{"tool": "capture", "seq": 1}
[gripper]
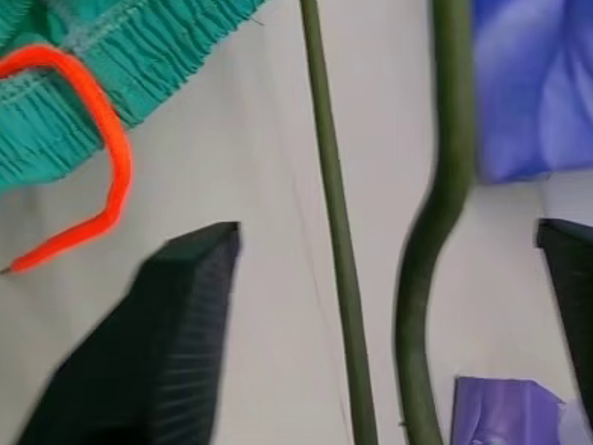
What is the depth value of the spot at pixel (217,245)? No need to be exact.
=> 3 in
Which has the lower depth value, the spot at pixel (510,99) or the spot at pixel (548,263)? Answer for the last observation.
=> the spot at pixel (548,263)
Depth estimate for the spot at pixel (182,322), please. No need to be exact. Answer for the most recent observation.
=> 3 in
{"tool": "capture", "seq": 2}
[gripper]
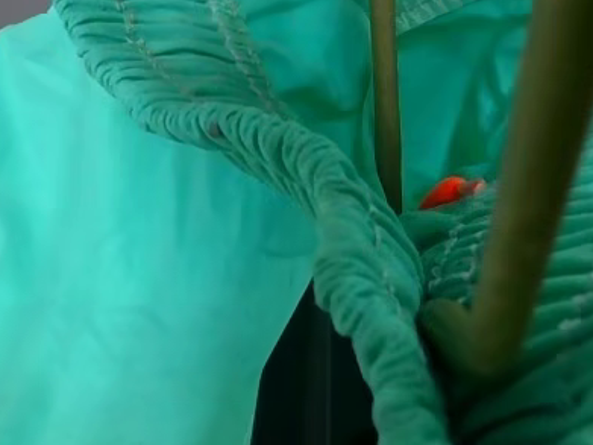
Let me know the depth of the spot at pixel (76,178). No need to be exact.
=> 8 in
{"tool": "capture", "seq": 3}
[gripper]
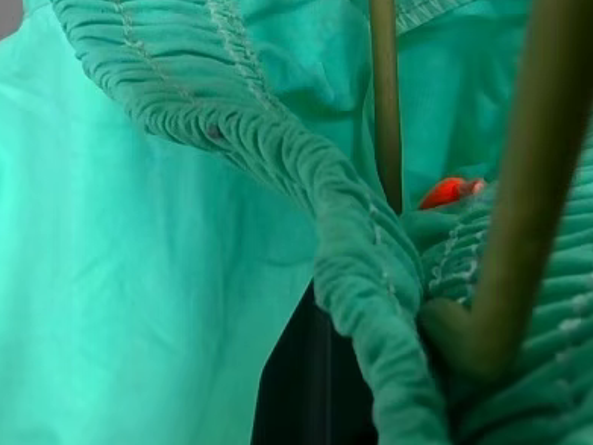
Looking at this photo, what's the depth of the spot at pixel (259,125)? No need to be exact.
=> 3 in
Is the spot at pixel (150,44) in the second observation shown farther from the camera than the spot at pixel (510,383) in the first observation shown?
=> nope
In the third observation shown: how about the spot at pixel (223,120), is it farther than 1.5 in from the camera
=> yep
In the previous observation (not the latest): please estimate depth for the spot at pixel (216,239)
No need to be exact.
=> 7 in
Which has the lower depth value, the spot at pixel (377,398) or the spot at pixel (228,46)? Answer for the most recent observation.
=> the spot at pixel (377,398)
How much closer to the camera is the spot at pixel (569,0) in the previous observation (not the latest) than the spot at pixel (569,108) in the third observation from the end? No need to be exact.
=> 15 in
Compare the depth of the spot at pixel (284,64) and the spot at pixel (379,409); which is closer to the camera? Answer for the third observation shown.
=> the spot at pixel (379,409)
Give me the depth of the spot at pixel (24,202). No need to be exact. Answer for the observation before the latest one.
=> 8 in
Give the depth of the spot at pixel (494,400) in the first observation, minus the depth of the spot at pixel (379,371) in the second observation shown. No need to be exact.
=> 14 in
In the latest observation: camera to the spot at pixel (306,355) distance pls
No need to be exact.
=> 3 in
